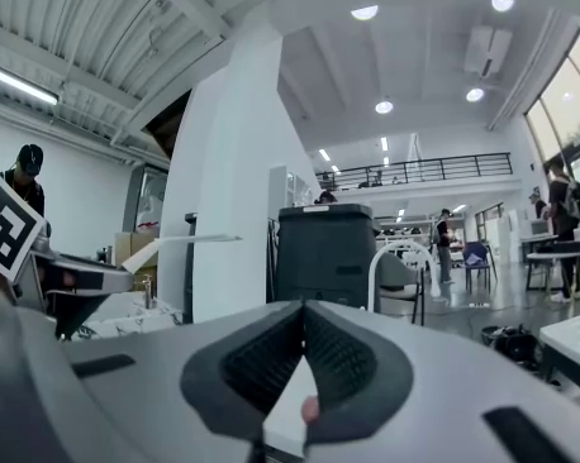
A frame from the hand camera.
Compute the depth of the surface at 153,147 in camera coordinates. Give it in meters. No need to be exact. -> 2.52
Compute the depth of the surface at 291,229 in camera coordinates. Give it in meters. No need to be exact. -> 1.03
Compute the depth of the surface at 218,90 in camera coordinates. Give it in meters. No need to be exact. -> 1.35
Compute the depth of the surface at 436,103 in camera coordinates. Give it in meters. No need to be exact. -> 3.96
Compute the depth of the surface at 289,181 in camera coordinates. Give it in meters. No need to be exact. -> 2.52
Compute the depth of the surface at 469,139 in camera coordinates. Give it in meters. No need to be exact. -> 3.91
